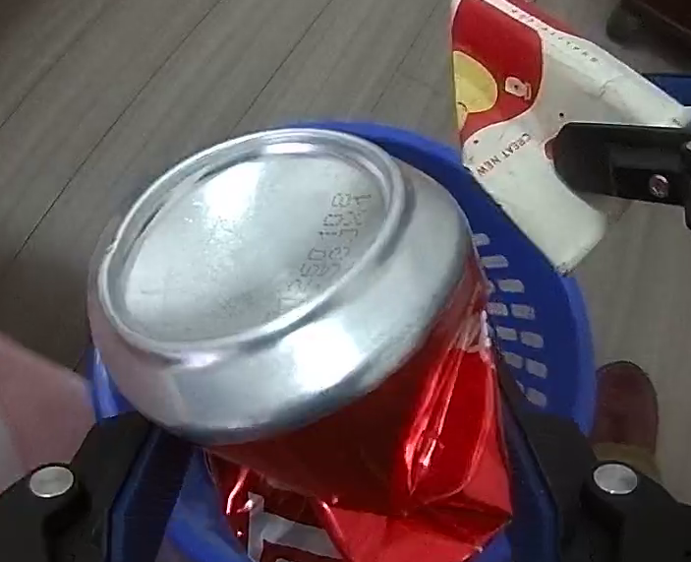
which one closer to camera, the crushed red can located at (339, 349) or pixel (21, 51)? crushed red can located at (339, 349)
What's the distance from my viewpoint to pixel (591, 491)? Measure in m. 0.073
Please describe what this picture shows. A crushed red and silver can is held by a gripper above a blue plastic basket on a wood-look floor, while a black gripper at the right holds a red and white package.
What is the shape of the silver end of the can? Round, with a raised rim.
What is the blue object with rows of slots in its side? It is a plastic basket.
